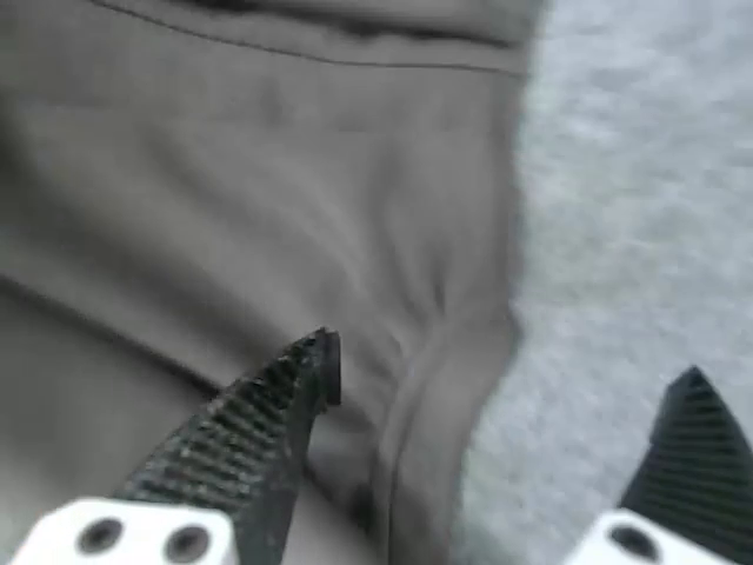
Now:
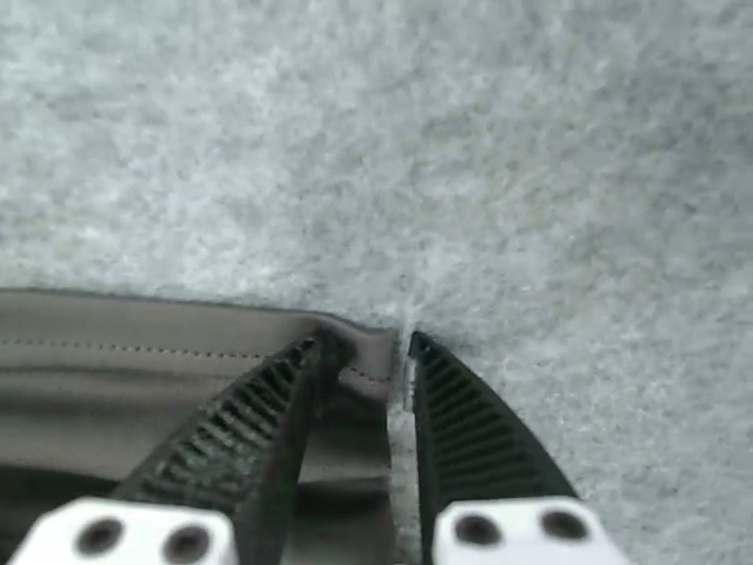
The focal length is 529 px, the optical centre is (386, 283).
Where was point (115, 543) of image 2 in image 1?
on the gripper
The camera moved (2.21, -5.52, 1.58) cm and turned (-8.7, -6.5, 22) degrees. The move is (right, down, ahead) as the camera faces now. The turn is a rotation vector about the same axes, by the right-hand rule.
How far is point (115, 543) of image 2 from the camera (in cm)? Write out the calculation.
Match in image 1: it moves with the camera, so can't triangulate
Estimated depth ~ 7.3 cm
